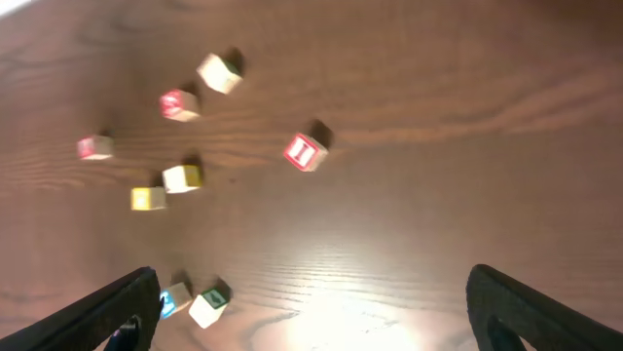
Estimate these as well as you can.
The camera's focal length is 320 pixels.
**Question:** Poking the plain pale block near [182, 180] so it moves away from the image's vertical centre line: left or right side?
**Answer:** right

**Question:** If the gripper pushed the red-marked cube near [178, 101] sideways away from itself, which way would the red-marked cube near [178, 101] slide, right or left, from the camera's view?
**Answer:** left

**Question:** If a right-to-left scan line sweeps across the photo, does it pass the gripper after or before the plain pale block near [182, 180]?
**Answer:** before

